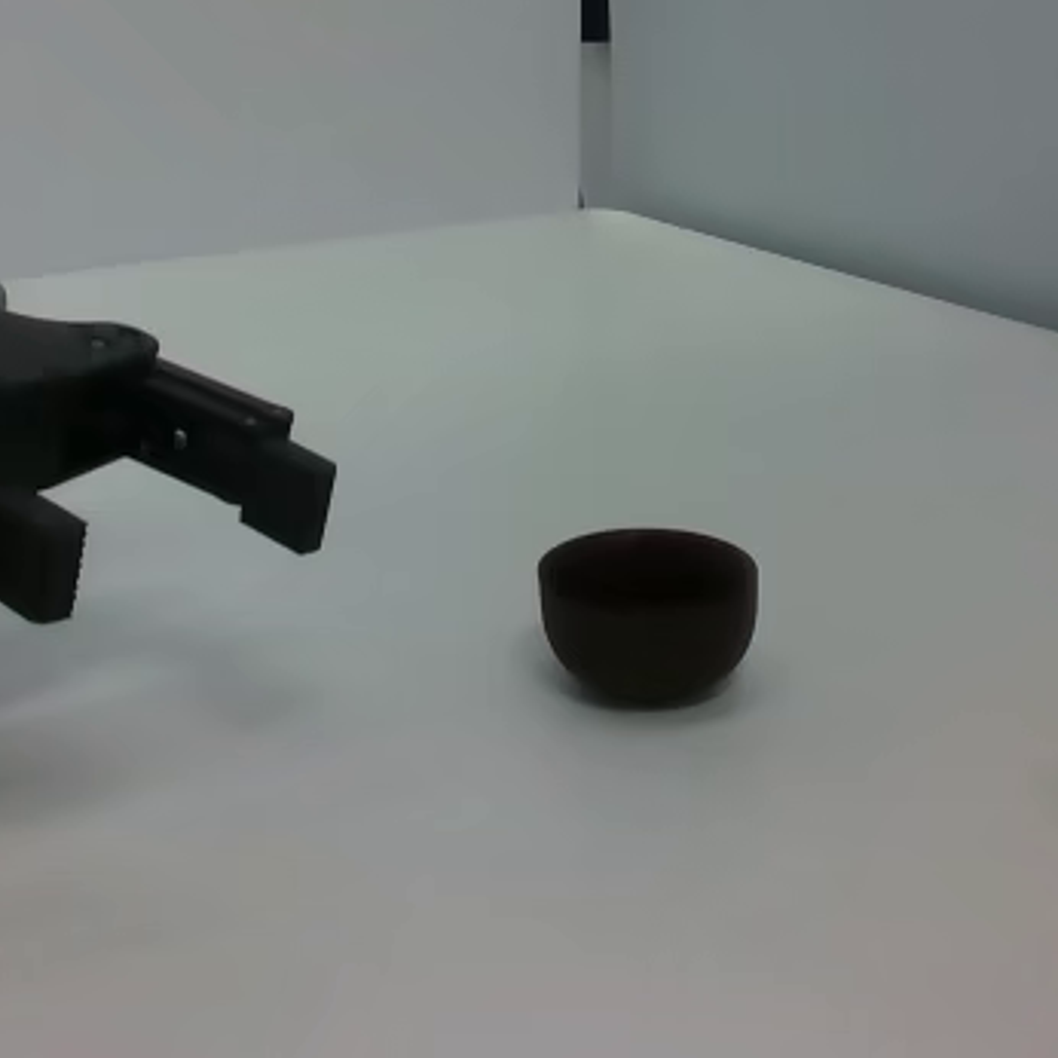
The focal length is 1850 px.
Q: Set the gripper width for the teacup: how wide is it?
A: 49 mm
